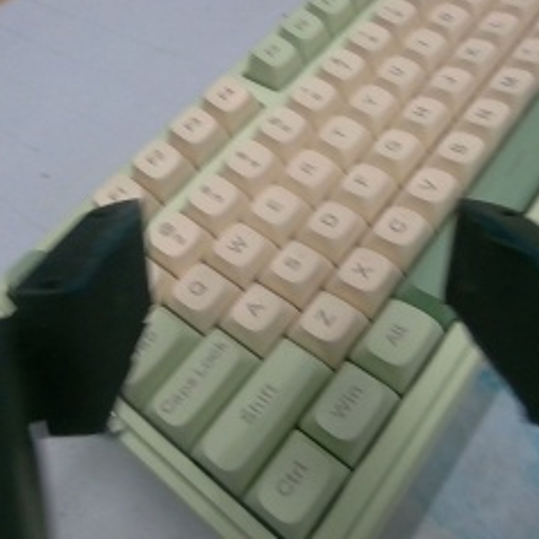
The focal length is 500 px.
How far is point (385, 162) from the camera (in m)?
0.167
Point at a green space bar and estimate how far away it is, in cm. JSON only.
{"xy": [519, 169], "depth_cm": 15.7}
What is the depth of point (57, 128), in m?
0.257
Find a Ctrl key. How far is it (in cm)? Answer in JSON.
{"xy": [299, 485], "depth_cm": 11.9}
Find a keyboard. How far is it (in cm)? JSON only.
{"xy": [415, 101], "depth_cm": 17.9}
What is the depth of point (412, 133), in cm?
17.4
